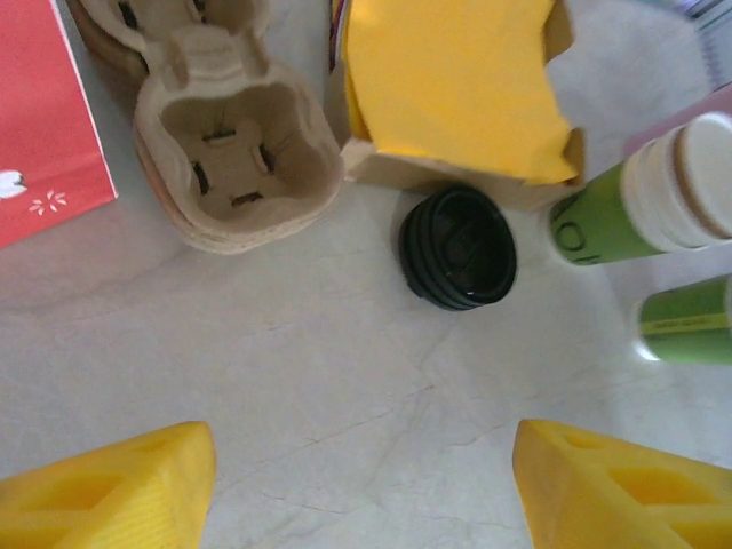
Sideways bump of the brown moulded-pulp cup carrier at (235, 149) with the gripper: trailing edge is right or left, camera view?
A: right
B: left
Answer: A
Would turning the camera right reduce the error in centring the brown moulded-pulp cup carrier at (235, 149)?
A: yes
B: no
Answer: B
